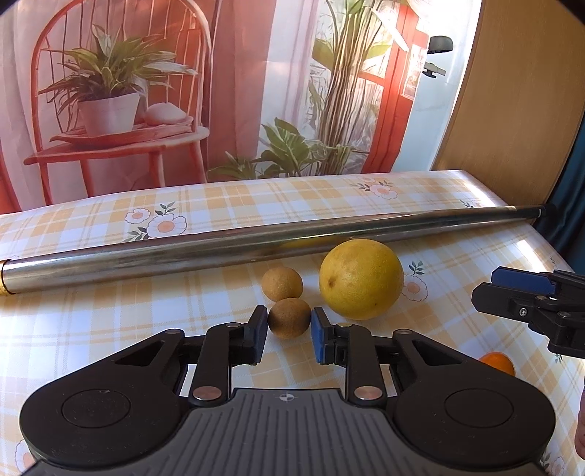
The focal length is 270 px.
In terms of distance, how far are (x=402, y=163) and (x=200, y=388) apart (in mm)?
857

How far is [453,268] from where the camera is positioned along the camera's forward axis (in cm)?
24.6

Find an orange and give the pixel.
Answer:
(497, 363)

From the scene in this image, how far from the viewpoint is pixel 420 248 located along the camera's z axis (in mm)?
262

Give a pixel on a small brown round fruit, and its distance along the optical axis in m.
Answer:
(289,317), 0.149 m

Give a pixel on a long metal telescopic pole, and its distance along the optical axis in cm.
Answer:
(256,245), 20.5 cm

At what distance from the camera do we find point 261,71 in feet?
1.554

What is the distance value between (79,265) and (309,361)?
0.590 ft

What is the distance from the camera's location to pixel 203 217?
0.257 metres

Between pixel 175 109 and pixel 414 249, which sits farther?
pixel 175 109

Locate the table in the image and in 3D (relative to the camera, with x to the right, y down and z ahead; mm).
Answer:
(91,330), at (-135, 57, 148)

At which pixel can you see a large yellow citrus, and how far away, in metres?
(361,278), 0.161 metres

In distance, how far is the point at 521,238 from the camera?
31.9cm

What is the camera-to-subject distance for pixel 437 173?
448mm

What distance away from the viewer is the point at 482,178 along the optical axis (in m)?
0.510

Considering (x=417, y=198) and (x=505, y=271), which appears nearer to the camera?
(x=505, y=271)

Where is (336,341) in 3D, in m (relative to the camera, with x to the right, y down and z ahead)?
(0.020, 0.038, 0.105)

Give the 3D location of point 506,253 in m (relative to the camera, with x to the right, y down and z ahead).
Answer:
(0.295, 0.009, 0.282)

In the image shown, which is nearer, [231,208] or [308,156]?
[231,208]

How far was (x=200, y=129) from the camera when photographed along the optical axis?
528mm

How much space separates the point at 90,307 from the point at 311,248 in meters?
0.181

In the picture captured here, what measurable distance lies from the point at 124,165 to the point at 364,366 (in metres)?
0.623
